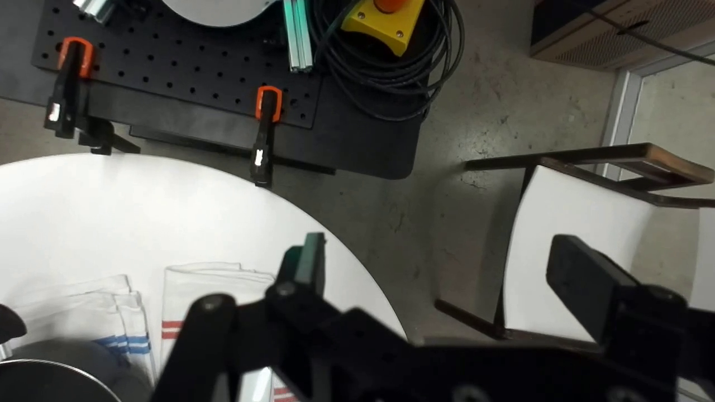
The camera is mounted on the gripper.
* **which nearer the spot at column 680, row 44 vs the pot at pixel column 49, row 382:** The pot at pixel column 49, row 382.
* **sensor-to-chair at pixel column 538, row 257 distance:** 1.02 m.
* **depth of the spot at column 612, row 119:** 1.58 m.
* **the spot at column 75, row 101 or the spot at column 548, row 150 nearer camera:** The spot at column 75, row 101.
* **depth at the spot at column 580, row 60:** 1.50 m.
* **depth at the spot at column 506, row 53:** 1.50 m.
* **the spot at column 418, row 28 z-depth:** 0.51 m.
